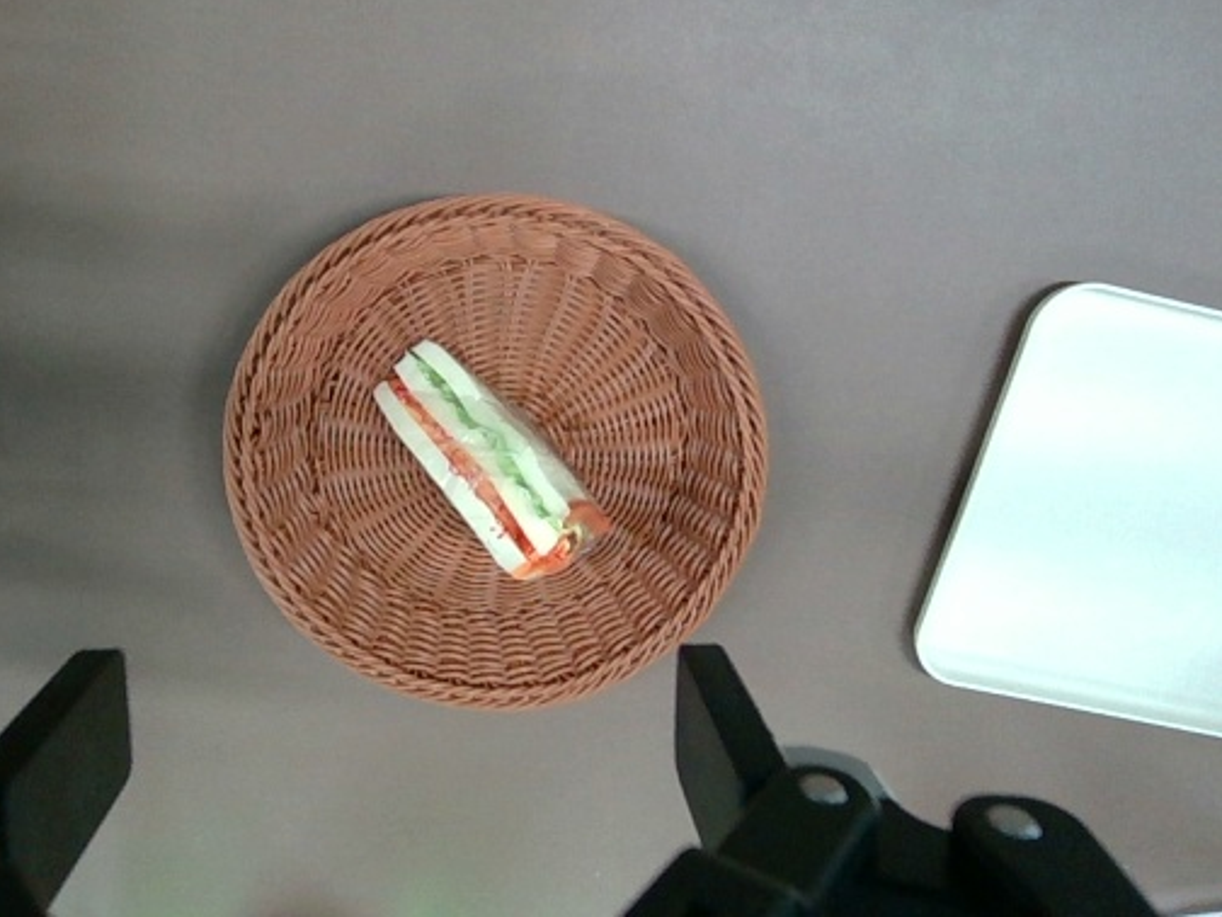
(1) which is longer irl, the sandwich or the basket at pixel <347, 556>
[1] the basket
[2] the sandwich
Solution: 1
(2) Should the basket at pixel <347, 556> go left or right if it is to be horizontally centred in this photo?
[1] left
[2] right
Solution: 2
